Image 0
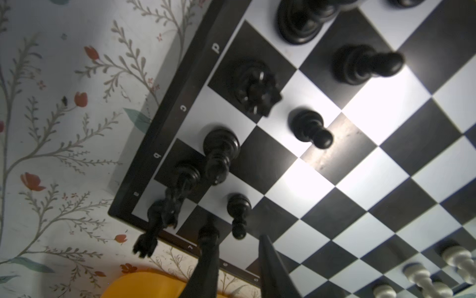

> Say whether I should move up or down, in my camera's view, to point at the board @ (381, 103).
up
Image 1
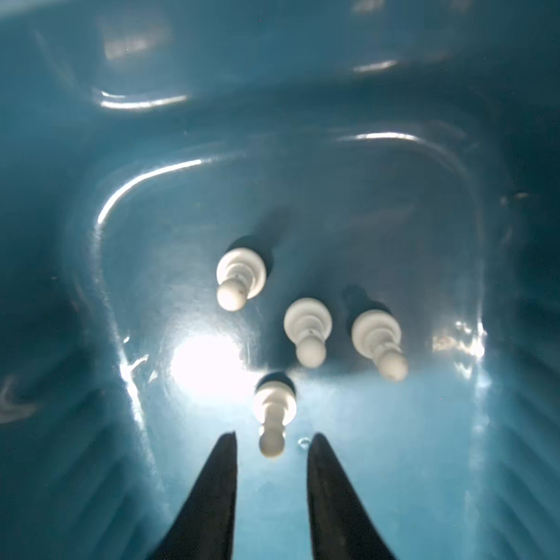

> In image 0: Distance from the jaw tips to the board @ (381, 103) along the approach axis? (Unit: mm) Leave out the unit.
25
